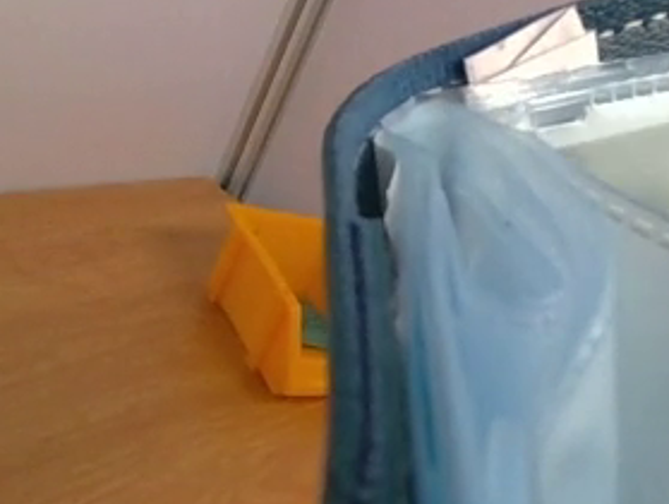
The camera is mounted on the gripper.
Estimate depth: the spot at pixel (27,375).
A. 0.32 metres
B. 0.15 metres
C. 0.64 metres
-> C. 0.64 metres
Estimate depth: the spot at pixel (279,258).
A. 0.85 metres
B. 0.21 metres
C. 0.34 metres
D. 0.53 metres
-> A. 0.85 metres
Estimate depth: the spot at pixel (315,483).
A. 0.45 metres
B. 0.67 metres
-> B. 0.67 metres
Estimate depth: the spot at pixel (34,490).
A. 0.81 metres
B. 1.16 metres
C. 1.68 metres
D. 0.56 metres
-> D. 0.56 metres
